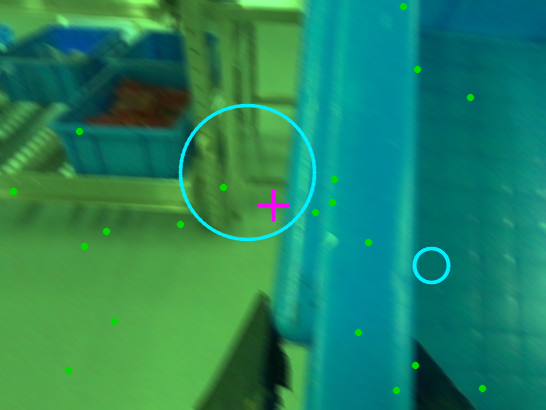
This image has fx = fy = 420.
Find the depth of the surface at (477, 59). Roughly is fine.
approximately 27 cm
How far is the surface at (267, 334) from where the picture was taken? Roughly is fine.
approximately 8 cm
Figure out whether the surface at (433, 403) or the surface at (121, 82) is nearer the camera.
the surface at (433, 403)
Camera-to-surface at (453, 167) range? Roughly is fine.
approximately 24 cm
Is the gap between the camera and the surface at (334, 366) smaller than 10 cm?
yes
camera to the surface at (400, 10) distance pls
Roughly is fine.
approximately 8 cm
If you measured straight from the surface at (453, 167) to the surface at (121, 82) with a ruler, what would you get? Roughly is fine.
approximately 143 cm
